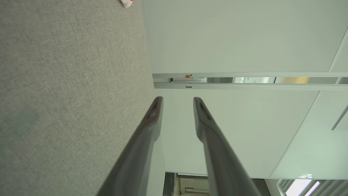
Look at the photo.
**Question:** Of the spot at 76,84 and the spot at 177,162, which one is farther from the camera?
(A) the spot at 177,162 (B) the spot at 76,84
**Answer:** A

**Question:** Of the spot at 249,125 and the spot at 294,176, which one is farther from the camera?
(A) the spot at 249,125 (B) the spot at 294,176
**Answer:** B

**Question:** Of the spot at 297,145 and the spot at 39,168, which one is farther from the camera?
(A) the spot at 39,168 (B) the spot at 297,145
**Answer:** B

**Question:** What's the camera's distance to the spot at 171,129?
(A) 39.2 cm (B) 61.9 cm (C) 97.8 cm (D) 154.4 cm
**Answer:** C

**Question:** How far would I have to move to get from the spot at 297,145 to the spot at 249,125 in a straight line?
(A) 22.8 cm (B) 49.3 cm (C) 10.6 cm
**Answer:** B

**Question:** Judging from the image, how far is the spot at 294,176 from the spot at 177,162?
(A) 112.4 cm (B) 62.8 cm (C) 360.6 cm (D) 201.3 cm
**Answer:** A

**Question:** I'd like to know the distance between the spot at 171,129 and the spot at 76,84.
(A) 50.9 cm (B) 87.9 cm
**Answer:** B

